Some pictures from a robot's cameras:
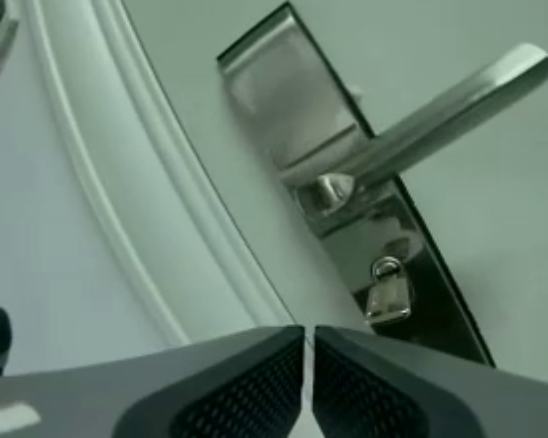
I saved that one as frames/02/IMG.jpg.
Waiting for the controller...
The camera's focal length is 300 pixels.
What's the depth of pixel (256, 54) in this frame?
18.6 cm
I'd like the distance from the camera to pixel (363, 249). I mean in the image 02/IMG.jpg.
19.7 cm
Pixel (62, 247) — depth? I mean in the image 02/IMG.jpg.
36.1 cm
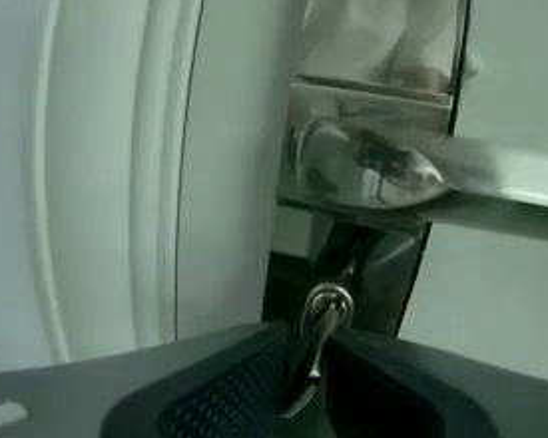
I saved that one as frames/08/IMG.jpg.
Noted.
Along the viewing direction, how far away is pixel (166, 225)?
16.3 cm
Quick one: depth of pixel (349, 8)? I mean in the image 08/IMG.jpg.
9.8 cm
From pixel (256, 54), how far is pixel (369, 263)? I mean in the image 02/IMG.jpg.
16.3 cm
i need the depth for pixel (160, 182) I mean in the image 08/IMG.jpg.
15.5 cm
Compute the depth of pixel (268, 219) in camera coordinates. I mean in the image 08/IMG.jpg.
13.9 cm
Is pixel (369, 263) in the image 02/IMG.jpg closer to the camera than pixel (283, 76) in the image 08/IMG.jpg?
no
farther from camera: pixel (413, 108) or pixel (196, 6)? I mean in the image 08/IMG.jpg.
pixel (196, 6)
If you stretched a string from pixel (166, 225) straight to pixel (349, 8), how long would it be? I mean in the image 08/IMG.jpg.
13.8 cm
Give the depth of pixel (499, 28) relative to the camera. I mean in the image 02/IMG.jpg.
12.4 cm
